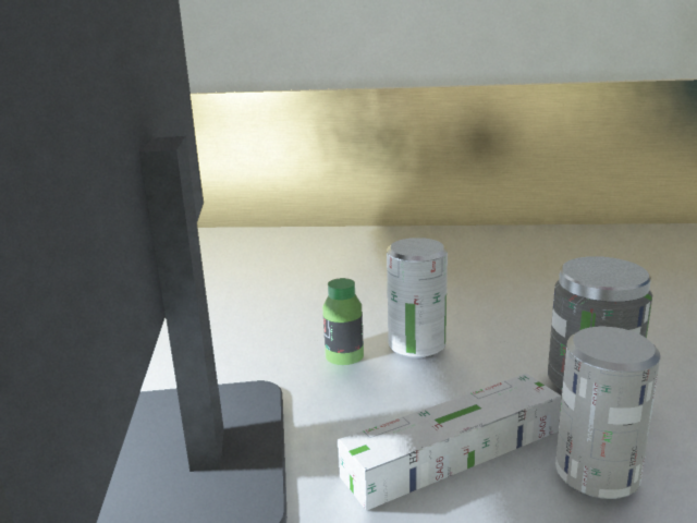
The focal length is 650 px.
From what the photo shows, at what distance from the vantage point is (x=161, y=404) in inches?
25.16

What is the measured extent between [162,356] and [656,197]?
845 mm

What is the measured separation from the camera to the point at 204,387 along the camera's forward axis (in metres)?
0.516

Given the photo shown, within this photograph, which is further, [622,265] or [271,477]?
[622,265]

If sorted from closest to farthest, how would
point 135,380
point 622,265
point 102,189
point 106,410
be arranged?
point 106,410 → point 102,189 → point 135,380 → point 622,265

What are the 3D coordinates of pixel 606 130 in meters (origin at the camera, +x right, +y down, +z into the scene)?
(0.424, -0.216, 1.068)

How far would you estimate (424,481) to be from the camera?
527 mm

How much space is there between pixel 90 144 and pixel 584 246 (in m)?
0.858

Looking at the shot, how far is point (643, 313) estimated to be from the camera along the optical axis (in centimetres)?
59.6

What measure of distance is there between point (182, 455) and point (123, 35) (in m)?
0.346

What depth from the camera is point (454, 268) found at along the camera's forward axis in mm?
964

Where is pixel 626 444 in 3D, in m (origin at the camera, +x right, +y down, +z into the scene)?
(0.208, 0.137, 0.485)

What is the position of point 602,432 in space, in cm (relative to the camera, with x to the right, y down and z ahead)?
(19.0, 12.7, 48.4)

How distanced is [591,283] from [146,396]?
446 millimetres

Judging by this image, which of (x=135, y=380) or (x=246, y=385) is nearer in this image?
(x=135, y=380)

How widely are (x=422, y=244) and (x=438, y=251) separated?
1.05 inches

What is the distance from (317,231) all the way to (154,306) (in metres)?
0.699

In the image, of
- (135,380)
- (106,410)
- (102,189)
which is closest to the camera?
(106,410)

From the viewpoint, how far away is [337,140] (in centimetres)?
111.4

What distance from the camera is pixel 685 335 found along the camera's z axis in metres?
0.749

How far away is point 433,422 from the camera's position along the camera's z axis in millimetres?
547

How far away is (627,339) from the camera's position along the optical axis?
1.631 feet
